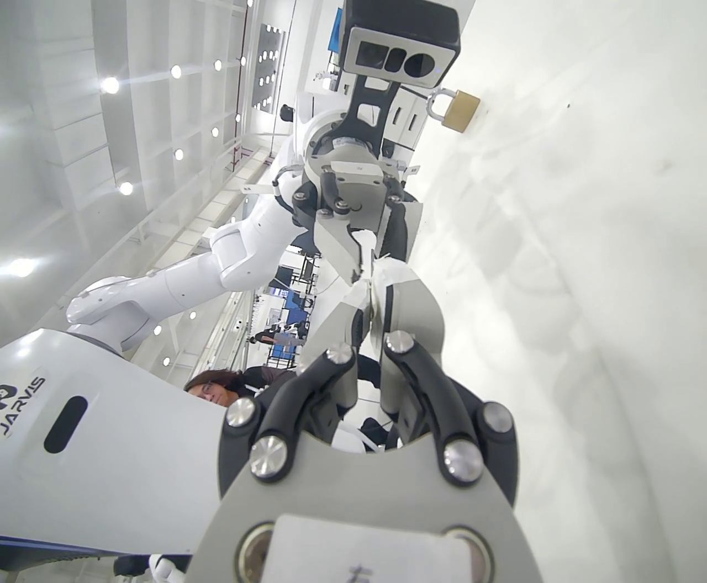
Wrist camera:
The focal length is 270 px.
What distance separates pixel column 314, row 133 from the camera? 23.0 cm.
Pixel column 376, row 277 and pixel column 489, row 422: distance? 6.5 cm.
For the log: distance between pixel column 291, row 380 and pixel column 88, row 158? 463.8 cm.
